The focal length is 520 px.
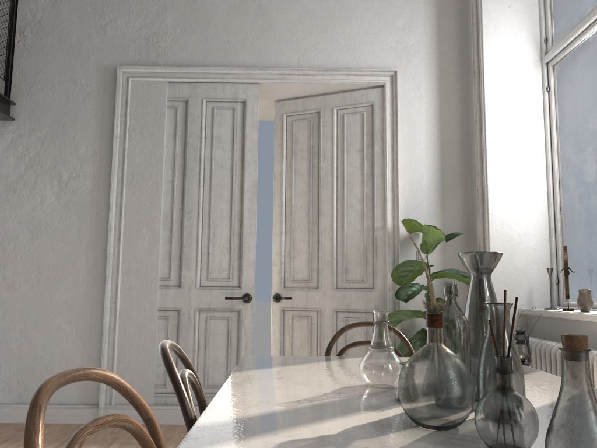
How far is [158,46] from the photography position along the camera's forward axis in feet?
14.6

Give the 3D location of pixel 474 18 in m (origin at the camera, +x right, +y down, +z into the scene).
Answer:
(1.43, -1.71, 4.22)

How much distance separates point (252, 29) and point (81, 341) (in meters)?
2.97

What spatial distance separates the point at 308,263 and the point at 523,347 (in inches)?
81.1

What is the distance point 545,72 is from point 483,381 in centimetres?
364

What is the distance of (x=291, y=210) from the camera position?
183 inches

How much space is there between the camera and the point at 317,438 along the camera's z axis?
3.20 ft

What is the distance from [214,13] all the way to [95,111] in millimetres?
1327

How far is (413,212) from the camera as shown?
430 centimetres

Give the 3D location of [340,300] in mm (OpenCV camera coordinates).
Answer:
(353, 611, 4377)

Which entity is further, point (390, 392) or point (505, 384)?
point (390, 392)

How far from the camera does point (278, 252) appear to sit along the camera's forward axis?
465cm

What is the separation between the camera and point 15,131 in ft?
14.3

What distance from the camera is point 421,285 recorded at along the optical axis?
151 inches

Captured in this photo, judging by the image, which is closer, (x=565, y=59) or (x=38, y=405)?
(x=38, y=405)

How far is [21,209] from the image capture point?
4276mm

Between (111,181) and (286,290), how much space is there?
1741 mm

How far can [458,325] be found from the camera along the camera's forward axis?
1234 millimetres

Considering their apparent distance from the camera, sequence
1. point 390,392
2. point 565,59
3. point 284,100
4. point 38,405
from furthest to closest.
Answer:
point 284,100 > point 565,59 > point 390,392 > point 38,405

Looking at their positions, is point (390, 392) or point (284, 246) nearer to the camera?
point (390, 392)

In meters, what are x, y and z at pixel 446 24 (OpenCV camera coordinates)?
(1.29, -1.78, 4.51)

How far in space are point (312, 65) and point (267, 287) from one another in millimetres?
41894

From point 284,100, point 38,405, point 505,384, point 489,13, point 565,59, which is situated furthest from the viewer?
point 284,100
